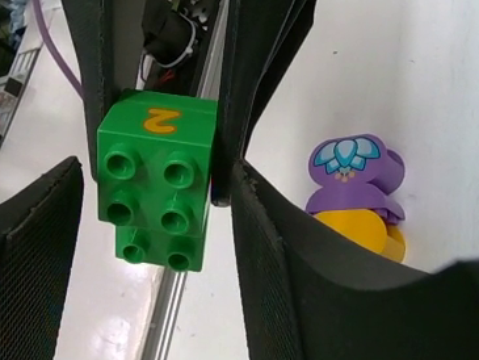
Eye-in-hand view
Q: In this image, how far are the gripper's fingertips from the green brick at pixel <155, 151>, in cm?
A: 1.0
